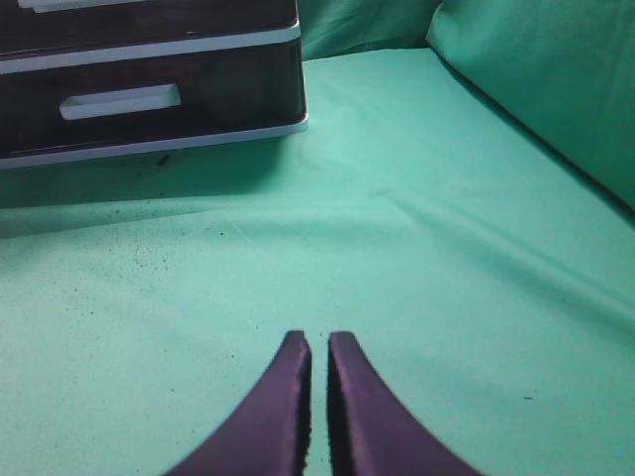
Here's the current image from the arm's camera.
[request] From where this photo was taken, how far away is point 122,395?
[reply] 265 millimeters
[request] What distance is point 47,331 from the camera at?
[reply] 302 millimeters
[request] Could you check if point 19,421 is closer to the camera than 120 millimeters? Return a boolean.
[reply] false
